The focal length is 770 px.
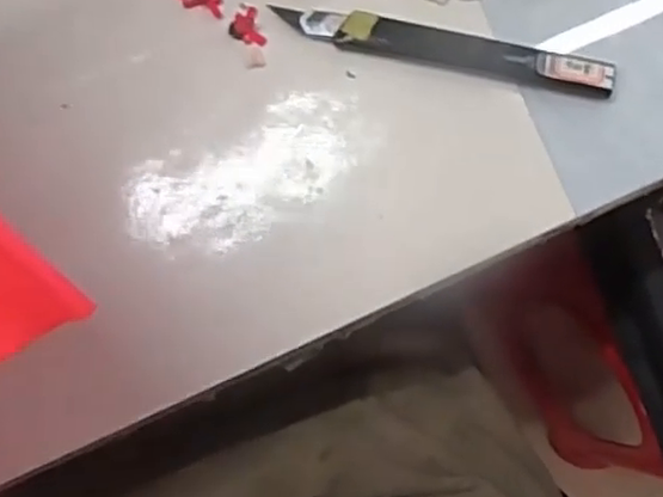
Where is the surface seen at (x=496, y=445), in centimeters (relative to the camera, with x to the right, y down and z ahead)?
(10.9, 13.0, 49.3)

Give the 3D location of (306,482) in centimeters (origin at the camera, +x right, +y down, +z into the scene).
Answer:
(-1.2, 12.9, 42.6)

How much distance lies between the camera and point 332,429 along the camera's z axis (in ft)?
1.473

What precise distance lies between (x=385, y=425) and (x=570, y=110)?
0.223 metres

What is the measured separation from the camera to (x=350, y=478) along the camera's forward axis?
433mm

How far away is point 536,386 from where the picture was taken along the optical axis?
0.959 meters

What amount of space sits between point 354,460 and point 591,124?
0.752ft

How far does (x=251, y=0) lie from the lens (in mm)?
346

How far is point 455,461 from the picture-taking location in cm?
47.7

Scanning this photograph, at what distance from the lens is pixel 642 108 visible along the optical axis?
1.102ft

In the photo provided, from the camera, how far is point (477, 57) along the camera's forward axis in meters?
0.337

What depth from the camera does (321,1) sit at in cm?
34.2

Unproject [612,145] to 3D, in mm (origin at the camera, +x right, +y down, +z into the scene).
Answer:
(126, -47, 336)

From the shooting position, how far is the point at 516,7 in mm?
344
